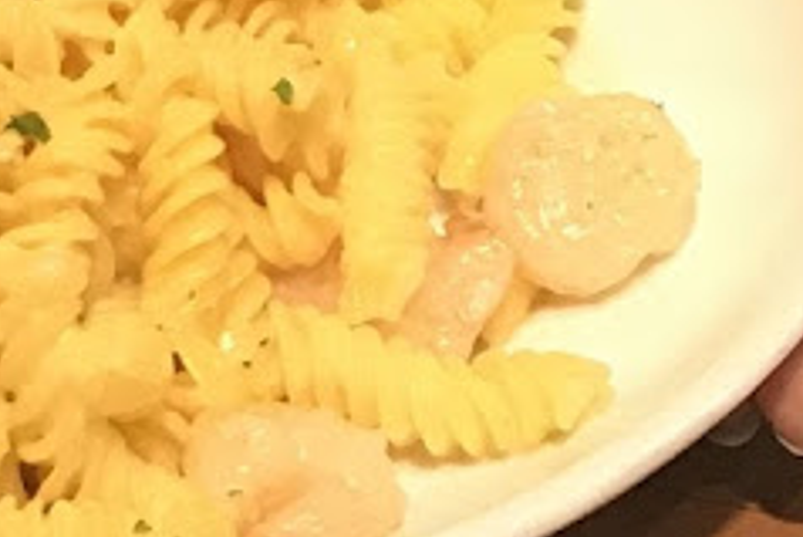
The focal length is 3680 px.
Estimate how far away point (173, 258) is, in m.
0.57
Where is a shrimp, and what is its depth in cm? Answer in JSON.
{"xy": [298, 488], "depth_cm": 53.7}
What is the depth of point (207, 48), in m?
0.59
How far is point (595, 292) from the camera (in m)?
0.58
